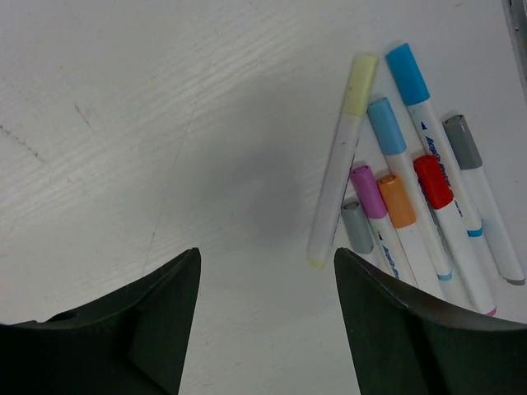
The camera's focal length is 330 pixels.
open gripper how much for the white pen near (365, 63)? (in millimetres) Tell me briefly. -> The real-world width of the white pen near (365, 63) is close to 13mm.
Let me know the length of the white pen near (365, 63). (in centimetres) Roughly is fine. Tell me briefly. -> Measured along its longest side, the white pen near (365, 63) is about 13cm.
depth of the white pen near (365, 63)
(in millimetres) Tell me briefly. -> In this image, the depth of the white pen near (365, 63) is roughly 169mm.
